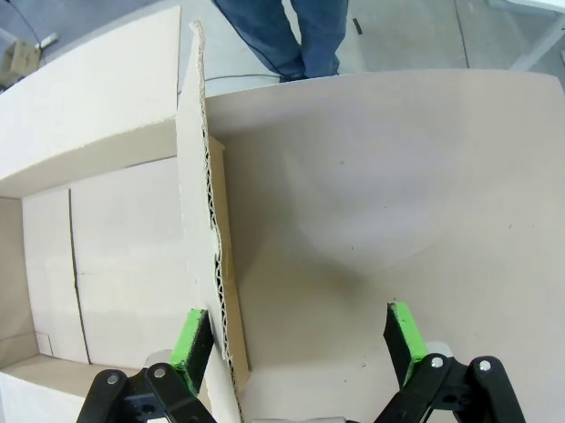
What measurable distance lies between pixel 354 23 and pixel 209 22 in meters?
0.644

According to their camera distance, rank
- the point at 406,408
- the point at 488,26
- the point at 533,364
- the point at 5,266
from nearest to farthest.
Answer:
1. the point at 406,408
2. the point at 533,364
3. the point at 5,266
4. the point at 488,26

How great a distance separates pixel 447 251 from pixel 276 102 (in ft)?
0.770

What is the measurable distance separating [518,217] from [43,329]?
632 mm

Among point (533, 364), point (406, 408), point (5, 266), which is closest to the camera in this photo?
point (406, 408)

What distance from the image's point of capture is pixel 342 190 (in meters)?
0.322

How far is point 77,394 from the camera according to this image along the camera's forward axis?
0.853 feet

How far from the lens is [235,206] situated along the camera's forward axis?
0.339m

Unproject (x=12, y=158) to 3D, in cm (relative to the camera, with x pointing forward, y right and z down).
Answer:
(29.1, -31.5, -6.4)

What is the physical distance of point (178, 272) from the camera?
0.342 meters

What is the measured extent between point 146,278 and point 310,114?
25.6cm

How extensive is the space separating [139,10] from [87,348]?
5.650 ft

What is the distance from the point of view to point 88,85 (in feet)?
0.903

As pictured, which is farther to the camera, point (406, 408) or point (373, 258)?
point (373, 258)

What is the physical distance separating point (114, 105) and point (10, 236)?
0.295 meters

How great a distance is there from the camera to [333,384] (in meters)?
0.308

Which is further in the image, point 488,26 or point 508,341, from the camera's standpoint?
point 488,26

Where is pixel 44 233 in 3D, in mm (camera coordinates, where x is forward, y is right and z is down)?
(382, -337, 28)

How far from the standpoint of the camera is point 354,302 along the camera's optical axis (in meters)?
0.312

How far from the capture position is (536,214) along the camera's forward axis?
284 millimetres

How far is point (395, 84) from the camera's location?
0.320 m

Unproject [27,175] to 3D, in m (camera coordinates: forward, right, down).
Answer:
(0.307, -0.300, -0.045)
